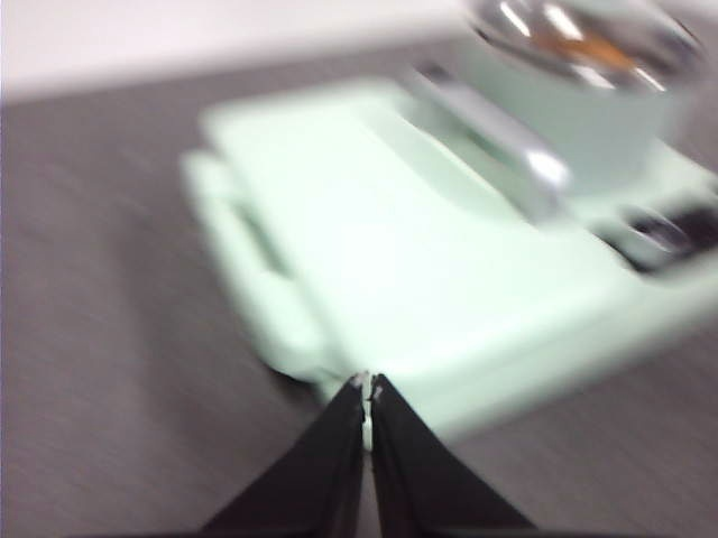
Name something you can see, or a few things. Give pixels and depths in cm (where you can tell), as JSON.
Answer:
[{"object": "lid", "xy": [583, 39]}, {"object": "chrome handle", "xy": [494, 141], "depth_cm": 30.4}, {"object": "griddle cover", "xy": [371, 247], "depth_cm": 28.4}]

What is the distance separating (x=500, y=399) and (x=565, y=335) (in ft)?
0.17

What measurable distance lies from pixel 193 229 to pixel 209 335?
133mm

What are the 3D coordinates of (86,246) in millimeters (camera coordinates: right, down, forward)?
(-233, -20, 425)

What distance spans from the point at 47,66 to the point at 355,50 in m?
0.39

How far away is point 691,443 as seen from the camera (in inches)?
11.33

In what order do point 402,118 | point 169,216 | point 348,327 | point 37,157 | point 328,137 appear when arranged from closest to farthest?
point 348,327 < point 328,137 < point 402,118 < point 169,216 < point 37,157

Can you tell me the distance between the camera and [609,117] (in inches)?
12.33

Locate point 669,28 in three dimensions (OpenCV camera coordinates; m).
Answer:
(0.216, -0.173, 0.365)

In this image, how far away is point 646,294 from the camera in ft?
0.95

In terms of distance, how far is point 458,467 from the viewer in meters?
0.08

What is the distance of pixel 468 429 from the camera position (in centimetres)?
28.9

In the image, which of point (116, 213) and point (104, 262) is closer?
point (104, 262)

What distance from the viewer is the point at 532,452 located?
28.3cm

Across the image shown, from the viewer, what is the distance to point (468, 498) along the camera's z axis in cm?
7.3

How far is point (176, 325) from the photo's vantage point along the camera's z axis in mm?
358

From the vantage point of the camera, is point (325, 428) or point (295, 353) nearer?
point (325, 428)

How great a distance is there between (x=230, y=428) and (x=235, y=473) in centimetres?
2.9
